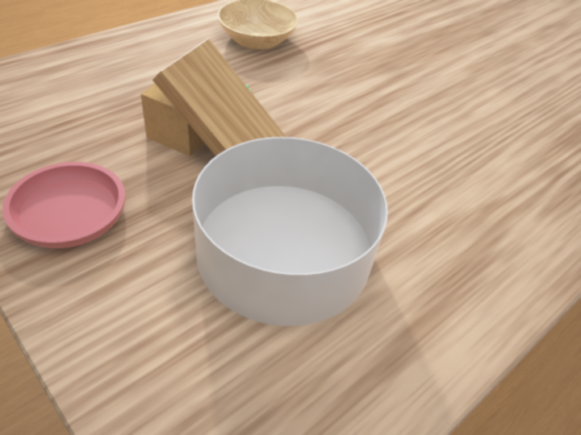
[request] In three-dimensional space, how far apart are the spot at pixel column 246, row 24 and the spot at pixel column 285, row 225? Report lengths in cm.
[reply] 35.6
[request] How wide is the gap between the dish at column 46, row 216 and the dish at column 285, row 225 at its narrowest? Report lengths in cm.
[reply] 6.4
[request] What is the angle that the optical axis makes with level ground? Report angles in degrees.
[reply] 46
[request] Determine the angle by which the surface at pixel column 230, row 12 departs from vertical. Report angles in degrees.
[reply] 31
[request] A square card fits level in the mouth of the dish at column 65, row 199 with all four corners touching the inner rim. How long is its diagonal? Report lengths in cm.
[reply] 8.2
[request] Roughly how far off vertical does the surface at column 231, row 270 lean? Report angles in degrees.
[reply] 0
